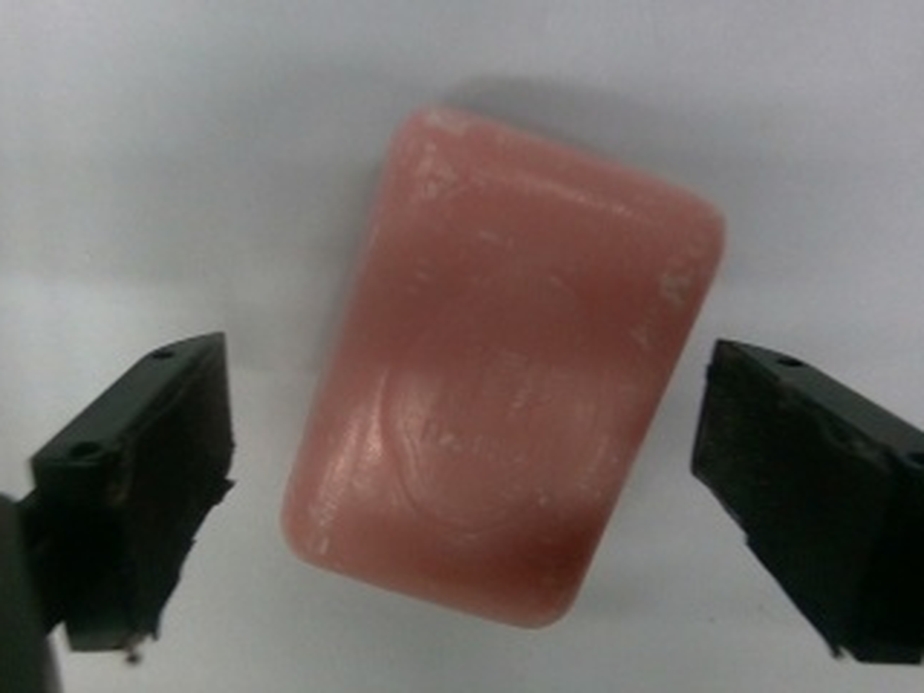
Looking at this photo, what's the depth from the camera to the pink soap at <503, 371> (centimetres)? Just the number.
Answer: 9.4
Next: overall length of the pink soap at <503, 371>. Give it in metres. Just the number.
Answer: 0.075
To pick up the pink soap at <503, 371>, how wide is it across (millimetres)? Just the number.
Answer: 50
